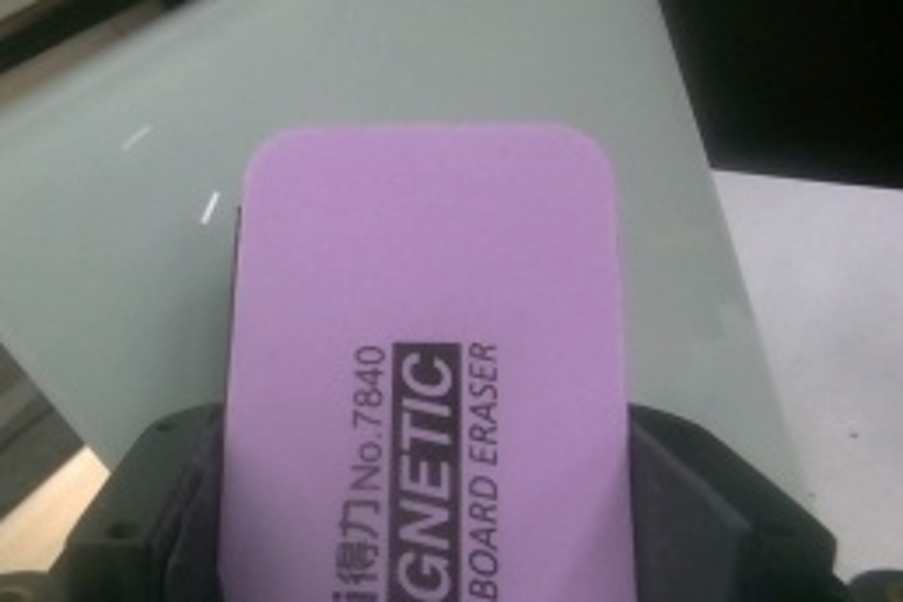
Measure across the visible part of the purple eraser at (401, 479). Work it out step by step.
Real span ≈ 4.2 cm
Opposite edges: (225, 479), (624, 479)
Span in the image = 624 - 225 = 399 px
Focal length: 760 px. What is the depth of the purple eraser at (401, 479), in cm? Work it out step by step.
Depth = focal length * real span / span in the image = 760 * 4.2 / 399 = 8.0 cm
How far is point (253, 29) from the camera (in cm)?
14.0
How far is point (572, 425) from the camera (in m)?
0.081
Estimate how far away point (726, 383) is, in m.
0.258
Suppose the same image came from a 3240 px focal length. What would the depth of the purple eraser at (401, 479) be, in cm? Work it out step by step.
Depth = focal length * real span / span in the image = 3240 * 4.2 / 399 = 34.1 cm
